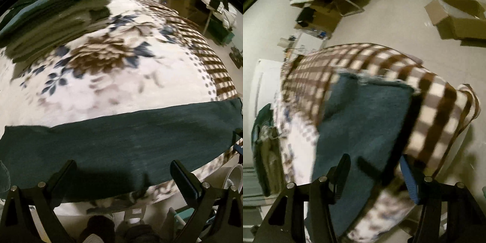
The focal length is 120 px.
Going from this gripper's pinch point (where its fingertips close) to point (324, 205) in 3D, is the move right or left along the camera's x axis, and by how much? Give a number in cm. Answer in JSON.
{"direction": "left", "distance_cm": 3.6}

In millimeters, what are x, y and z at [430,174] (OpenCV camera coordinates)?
(75, 61, 105)

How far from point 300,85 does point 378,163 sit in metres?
0.353

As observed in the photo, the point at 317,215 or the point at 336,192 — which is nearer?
the point at 317,215

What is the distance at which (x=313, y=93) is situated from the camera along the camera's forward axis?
10.09 inches

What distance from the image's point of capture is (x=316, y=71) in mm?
266

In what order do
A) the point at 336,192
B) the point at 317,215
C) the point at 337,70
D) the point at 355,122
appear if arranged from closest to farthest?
the point at 317,215, the point at 336,192, the point at 355,122, the point at 337,70

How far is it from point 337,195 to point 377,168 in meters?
0.070

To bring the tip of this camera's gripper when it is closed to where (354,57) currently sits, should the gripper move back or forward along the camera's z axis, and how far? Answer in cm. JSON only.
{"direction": "forward", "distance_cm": 7.0}

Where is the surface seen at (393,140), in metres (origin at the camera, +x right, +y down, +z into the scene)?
(0.032, 0.021, 0.122)

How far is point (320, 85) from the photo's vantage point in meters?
0.238

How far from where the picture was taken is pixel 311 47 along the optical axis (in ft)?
3.920

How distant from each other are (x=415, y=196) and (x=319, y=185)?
65mm

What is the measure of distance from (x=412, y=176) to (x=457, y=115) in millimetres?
86

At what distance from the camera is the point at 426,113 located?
0.370 feet

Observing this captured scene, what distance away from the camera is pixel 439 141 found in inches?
4.02

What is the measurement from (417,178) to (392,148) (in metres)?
0.056

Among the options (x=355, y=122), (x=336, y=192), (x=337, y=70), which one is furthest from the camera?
(x=337, y=70)

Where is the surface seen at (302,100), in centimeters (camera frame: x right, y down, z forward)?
(-18.2, -6.4, 29.7)

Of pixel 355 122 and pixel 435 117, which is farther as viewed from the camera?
pixel 355 122

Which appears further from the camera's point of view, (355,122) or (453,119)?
(355,122)

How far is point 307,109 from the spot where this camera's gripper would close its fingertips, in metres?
0.226

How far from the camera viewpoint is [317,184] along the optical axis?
6.4 cm

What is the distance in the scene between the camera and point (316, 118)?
238 mm

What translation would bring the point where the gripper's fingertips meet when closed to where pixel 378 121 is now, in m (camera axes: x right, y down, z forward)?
(0.004, -0.042, 0.006)

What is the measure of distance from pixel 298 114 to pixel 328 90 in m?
0.163

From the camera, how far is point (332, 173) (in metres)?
0.078
